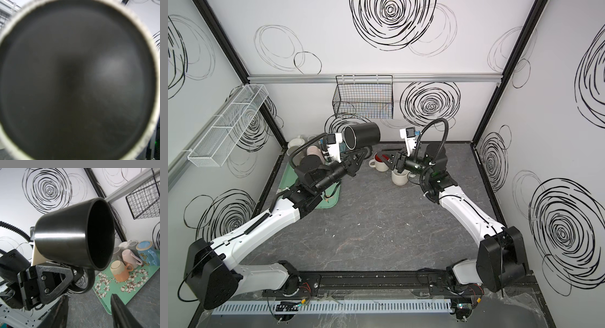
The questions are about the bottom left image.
remaining gripper advance to the handle at column 89, row 283 (mm)? Number only.

27

